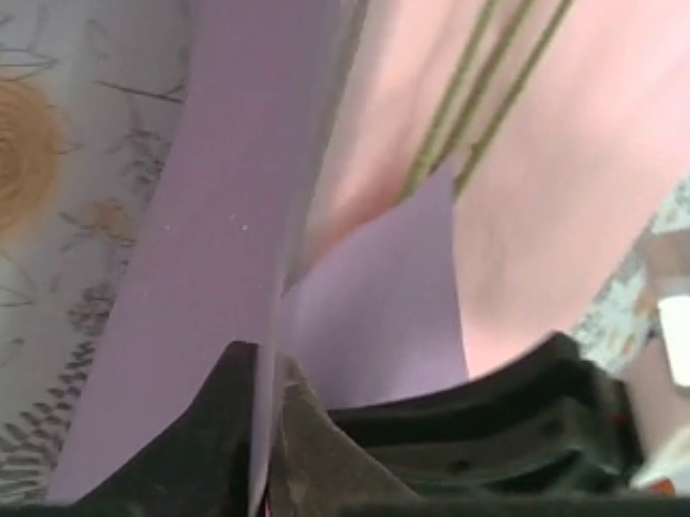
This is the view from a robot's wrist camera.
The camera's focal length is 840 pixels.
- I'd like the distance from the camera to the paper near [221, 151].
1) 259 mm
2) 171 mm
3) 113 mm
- 1) 259 mm
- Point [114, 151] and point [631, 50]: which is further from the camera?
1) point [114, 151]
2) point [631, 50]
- 2) point [631, 50]
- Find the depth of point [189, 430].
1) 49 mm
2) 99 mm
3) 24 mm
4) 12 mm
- 2) 99 mm
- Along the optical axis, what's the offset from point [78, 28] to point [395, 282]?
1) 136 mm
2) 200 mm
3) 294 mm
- 1) 136 mm
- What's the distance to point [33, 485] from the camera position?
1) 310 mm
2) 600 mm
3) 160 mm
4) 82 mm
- 4) 82 mm
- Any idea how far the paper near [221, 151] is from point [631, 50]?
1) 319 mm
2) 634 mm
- 1) 319 mm
